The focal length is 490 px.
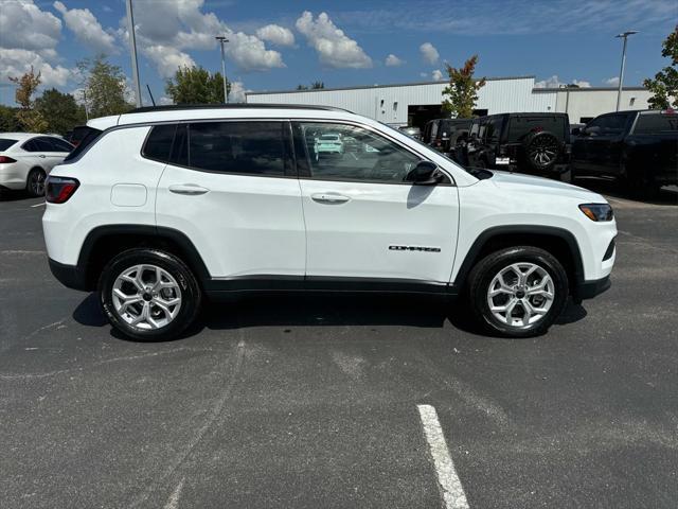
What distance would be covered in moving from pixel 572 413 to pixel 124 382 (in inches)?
116

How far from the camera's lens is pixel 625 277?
225 inches

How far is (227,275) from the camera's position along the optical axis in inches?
152

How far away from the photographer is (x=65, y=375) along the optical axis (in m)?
3.49

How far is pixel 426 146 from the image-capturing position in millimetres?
3896

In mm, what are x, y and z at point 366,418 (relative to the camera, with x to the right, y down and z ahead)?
(164, 991, 2969)

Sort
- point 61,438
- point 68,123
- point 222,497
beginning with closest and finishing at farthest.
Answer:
point 222,497, point 61,438, point 68,123

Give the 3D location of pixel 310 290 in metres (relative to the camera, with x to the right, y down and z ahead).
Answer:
(-0.22, 0.28, 3.92)

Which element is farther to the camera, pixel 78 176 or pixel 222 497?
pixel 78 176

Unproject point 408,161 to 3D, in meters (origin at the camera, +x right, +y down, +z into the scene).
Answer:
(0.53, -0.71, 3.76)

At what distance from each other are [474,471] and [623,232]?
700 cm

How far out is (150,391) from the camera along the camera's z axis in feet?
10.7

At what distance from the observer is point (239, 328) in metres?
4.29

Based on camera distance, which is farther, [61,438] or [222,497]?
[61,438]

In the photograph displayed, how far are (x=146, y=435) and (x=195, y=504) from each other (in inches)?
26.9

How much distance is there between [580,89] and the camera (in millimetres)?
45250

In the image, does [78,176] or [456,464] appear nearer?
[456,464]

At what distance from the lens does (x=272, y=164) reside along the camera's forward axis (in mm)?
3752

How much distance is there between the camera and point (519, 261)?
12.7 ft

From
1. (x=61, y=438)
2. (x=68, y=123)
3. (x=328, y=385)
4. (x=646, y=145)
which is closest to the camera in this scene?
(x=61, y=438)

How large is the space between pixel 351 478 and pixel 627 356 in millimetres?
2523

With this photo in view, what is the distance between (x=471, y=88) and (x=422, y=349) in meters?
36.3

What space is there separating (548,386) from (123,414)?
109 inches
